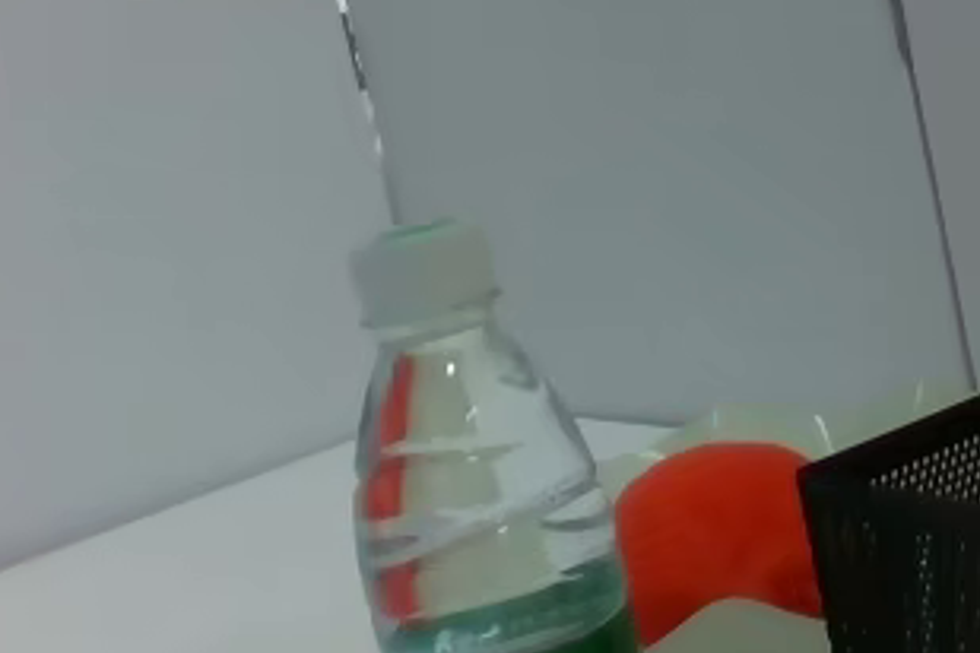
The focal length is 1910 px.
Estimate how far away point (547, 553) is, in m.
0.432
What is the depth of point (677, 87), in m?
0.866
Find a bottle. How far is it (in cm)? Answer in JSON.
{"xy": [490, 553], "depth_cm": 42.8}
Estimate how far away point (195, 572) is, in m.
0.880
